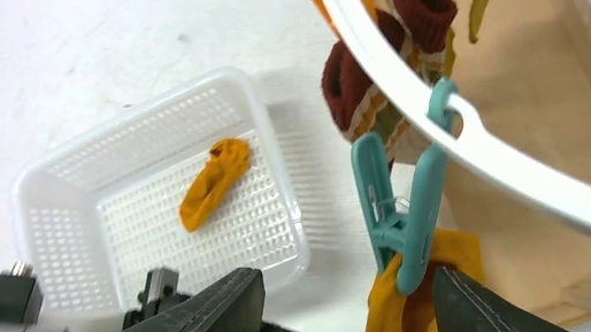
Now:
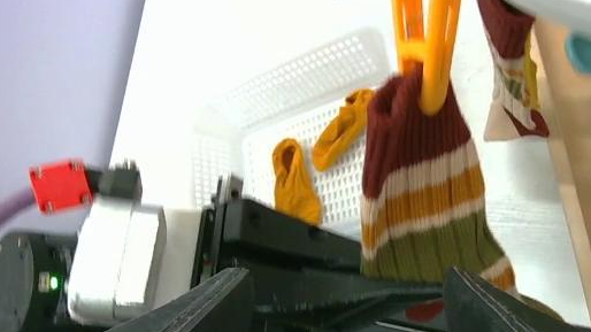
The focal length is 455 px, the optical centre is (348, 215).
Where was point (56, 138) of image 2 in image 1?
out of view
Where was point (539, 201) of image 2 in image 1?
hidden
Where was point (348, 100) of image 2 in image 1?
[214, 152]
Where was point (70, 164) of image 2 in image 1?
moved
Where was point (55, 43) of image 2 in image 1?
out of view
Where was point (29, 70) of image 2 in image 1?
out of view
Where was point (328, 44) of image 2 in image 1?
[183, 97]
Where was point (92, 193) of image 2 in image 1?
moved
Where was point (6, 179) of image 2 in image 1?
out of view
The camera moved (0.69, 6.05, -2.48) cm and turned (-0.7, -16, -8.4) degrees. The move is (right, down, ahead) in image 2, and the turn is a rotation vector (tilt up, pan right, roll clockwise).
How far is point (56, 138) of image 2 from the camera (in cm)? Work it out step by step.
In image 1: out of view, so can't triangulate
Depth by eye ≈ 84.1 cm
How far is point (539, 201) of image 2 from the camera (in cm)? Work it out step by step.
In image 1: hidden, so can't triangulate
Depth by eye ≈ 53.3 cm
